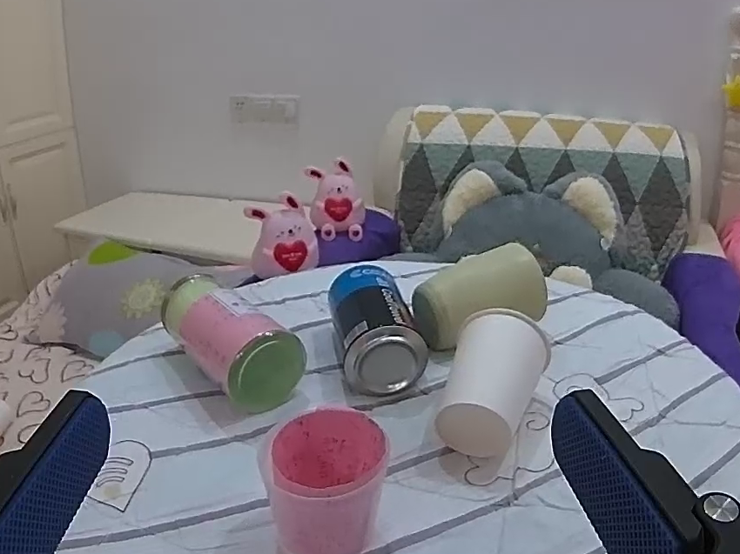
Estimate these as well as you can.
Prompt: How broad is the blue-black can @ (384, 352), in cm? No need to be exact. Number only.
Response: 6

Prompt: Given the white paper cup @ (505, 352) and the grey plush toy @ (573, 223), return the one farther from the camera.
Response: grey plush toy

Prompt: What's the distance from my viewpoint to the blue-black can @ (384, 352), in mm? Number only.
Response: 391

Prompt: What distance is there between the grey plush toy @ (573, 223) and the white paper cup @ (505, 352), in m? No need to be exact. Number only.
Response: 0.73

